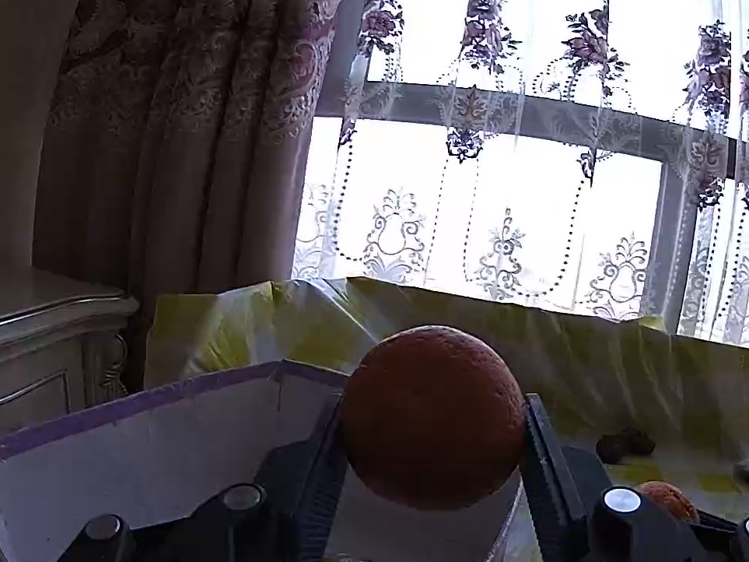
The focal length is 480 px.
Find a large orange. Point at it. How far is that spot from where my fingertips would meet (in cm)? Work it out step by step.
Where the fingertips would meet: pixel (434, 414), depth ≈ 13.1 cm
Large orange: pixel (430, 403), depth ≈ 10.2 cm
Forward = object depth − fingertip depth = 10.2 − 13.1 = -2.9 cm
Right of the fingertips ≈ -0.1 cm
Down from the fingertips ≈ -1.0 cm
Total distance = √(forward² + right² + down²) = √((-2.9)² + (-0.1)² + (-1.0)²) = 3.1 cm
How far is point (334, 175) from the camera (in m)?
0.78
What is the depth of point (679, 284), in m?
0.76
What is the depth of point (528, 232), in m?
0.74
